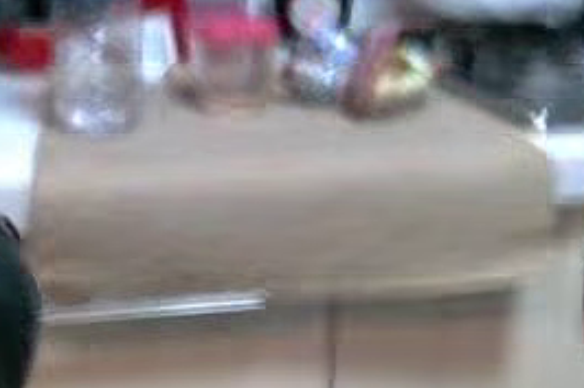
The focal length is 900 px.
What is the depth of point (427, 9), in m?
0.954
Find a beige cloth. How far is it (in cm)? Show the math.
Location: (286, 200)
Edges: (33, 200), (549, 192)
Size in pixels = sqrt((549 - 33)^2 + (200 - 192)^2) = 516 px
Physical size ≈ 32.5 cm
Depth = focal length * physical size / size in pixels = 900 * 32.5 / 516 = 56.7 cm
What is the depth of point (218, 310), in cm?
56.6
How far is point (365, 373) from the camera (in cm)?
63.4
